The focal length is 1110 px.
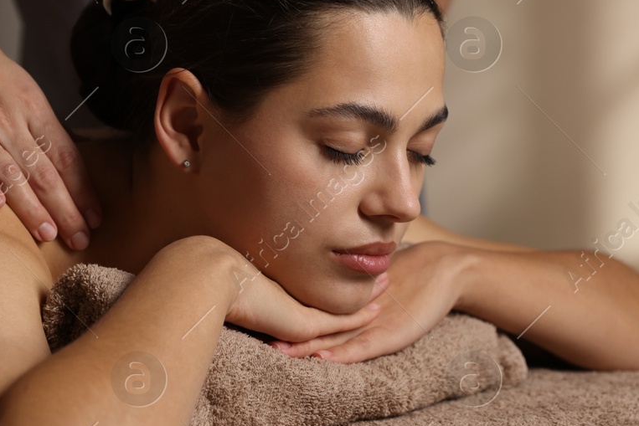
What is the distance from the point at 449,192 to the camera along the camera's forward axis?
4248mm

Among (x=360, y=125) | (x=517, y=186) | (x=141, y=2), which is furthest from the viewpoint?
(x=517, y=186)

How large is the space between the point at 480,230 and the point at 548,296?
333 cm

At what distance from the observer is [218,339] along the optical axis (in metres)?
0.80

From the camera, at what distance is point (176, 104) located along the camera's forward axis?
0.98m

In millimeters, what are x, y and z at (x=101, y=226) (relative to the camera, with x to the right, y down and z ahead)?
(-212, 13, 1077)

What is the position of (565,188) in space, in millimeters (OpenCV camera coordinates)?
(1037, -102, 4684)

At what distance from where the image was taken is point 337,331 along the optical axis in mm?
929

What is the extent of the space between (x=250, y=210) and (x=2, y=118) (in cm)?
23

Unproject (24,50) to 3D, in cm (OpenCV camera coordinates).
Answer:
(-40, -22, 150)

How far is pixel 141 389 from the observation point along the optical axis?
0.69m

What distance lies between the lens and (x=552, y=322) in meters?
1.08

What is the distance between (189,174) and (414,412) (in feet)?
0.94

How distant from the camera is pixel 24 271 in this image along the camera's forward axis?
0.83 meters

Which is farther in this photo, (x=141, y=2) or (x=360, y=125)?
(x=141, y=2)

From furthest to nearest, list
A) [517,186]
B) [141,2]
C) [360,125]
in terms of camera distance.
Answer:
[517,186], [141,2], [360,125]

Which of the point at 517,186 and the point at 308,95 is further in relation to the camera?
the point at 517,186

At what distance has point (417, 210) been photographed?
92 cm

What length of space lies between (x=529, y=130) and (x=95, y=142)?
3600mm

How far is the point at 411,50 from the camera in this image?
0.96m

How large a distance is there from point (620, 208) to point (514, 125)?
74 centimetres

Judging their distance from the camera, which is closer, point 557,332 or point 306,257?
point 306,257

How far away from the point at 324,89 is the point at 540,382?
36 centimetres
